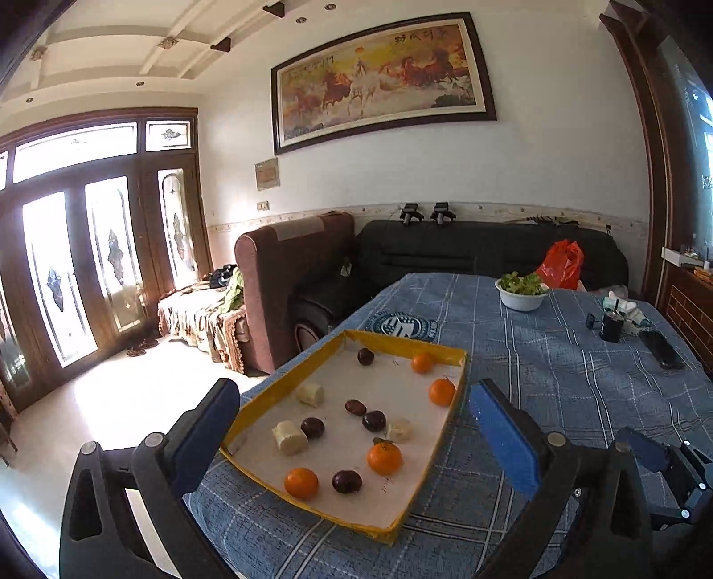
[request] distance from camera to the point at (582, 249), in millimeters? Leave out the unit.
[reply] 1188
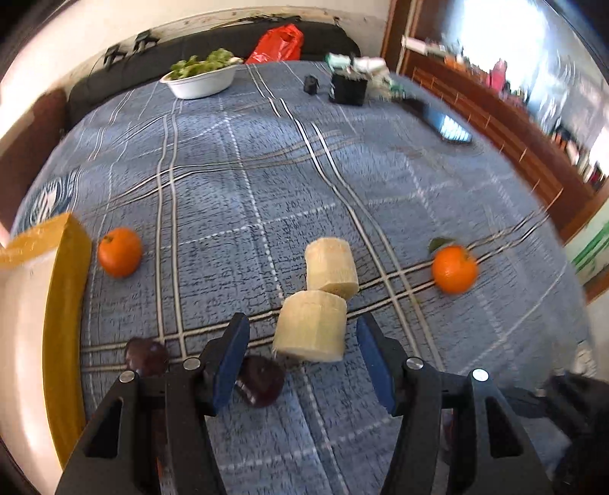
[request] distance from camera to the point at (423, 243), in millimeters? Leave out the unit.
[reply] 178
